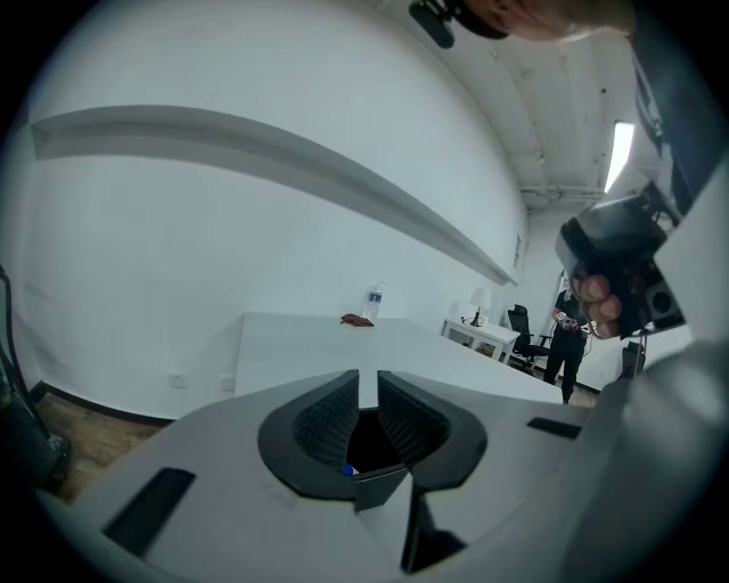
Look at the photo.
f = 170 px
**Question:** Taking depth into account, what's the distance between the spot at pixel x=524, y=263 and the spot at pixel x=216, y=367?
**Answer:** 14.4 feet

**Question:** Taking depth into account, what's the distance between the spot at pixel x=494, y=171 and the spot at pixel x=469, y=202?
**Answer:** 2.8 feet

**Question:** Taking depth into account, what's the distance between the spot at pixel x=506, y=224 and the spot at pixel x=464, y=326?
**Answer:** 4.8 feet

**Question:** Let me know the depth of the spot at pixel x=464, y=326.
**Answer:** 4.1 feet

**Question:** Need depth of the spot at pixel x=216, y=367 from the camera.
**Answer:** 1.8 feet

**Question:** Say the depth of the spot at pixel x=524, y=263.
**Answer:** 8.7 feet

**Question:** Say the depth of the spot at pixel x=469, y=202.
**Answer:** 3.5 feet

